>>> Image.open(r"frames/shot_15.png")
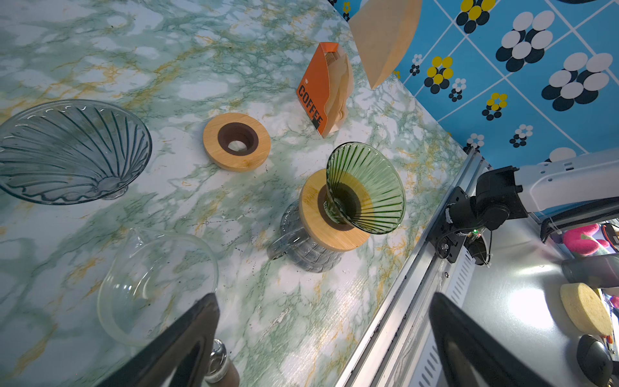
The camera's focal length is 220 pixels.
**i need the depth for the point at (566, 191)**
approx. 336 mm

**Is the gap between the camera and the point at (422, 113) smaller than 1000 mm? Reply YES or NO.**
YES

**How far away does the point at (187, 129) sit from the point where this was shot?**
approx. 344 mm

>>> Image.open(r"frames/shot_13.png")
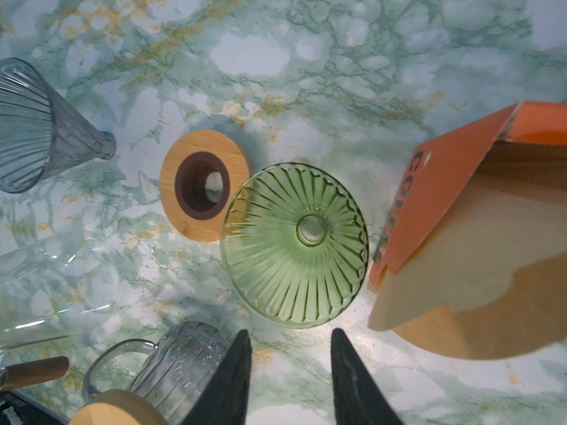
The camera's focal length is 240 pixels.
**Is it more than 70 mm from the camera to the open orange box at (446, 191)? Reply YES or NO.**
YES

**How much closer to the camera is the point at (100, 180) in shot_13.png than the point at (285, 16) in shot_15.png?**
287 mm

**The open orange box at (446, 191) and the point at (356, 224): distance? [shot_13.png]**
approx. 49 mm

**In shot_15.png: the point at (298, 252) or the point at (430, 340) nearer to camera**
the point at (298, 252)

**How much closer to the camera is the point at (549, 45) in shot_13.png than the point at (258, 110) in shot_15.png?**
256 mm

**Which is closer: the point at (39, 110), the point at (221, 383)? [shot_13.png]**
the point at (221, 383)

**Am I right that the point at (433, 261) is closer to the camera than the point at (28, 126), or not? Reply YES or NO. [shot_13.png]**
YES

